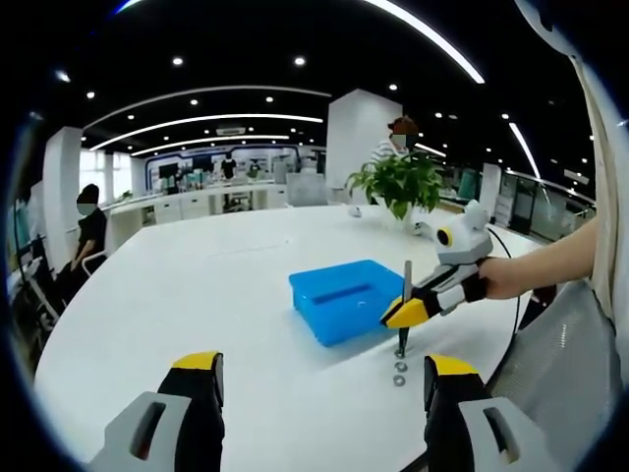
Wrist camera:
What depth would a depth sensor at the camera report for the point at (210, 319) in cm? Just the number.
27.9
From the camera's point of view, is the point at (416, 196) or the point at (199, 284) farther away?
point at (416, 196)
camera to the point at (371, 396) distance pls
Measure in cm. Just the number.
18.1
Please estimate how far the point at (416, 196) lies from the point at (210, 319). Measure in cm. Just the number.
72.0
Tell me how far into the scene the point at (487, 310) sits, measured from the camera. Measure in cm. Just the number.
31.3
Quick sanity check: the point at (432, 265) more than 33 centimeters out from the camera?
yes
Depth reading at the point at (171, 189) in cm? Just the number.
400.7
